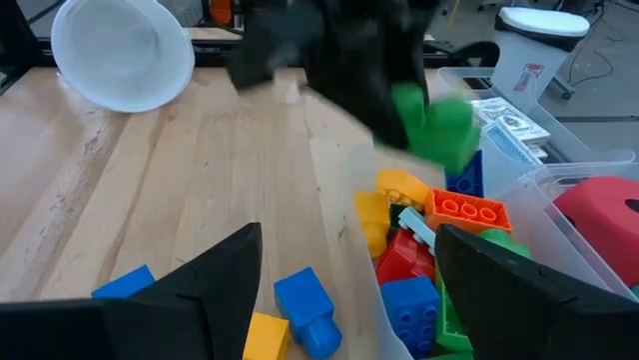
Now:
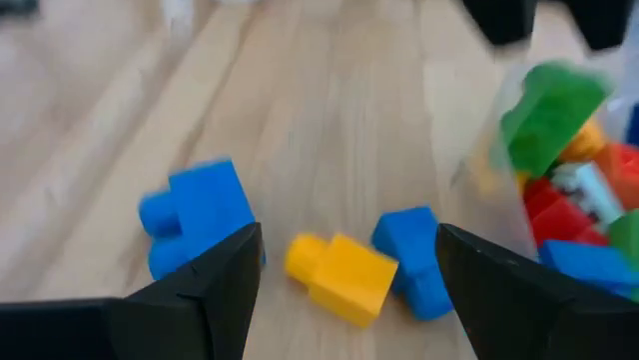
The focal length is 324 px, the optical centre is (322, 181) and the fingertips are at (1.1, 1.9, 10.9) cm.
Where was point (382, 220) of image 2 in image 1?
[275, 287]
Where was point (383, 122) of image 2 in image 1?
[280, 195]
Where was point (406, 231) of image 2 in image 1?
[296, 291]
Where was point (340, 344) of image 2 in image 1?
out of view
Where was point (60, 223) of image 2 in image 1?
out of view
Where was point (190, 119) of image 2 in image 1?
[111, 231]
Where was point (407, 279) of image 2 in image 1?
[299, 331]
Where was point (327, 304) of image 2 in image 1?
out of view
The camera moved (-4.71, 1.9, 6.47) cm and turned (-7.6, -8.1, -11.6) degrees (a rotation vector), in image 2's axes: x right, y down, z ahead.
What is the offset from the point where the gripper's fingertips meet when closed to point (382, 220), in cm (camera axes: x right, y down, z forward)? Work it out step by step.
Match in image 1: (275, 287)
Lens distortion: small
Corrected for the turn = (275, 287) rotated by (7.6, 8.1, 11.6) degrees = (306, 234)
Disparity in x = 306 - 382 = -76 px
Pixels from centre = 306 - 322 = -16 px
Depth = (focal length * move right - pixels from centre * move ahead) / disparity = (324 * (-4.71) - (-16) * 6.47) / (-76) = (-1526.04 - (-103.52)) / (-76) = -1422.52 / (-76) = 18.7 cm
Right of the camera = (x - centre x) * depth / focal length = (382 - 322) * 18.7 / 324 = 3.5 cm
Down from the camera = (y - centre y) * depth / focal length = (220 - 181) * 18.7 / 324 = 2.3 cm
From the fingertips = (right, down, depth) - fingertips = (3.5, 2.3, 18.7) - (1.1, 1.9, 10.9) = (2.4, 0.4, 7.8) cm
Is that point where the fingertips would close? no
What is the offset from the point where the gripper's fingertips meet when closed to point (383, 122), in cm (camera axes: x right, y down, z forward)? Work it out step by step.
Match in image 1: (280, 195)
Lens distortion: small
Corrected for the turn = (280, 195) rotated by (7.6, 8.1, 11.6) degrees = (328, 148)
Disparity in x = 328 - 383 = -55 px
Pixels from centre = 328 - 322 = 6 px
Depth = (focal length * move right - pixels from centre * move ahead) / disparity = (324 * (-4.71) - 6 * 6.47) / (-55) = (-1526.04 - 38.82) / (-55) = -1564.86 / (-55) = 28.5 cm
Right of the camera = (x - centre x) * depth / focal length = (383 - 322) * 28.5 / 324 = 5.4 cm
Down from the camera = (y - centre y) * depth / focal length = (122 - 181) * 28.5 / 324 = -5.2 cm
From the fingertips = (right, down, depth) - fingertips = (5.4, -5.2, 28.5) - (1.1, 1.9, 10.9) = (4.3, -7.1, 17.6) cm
Is that point where the fingertips would close? no
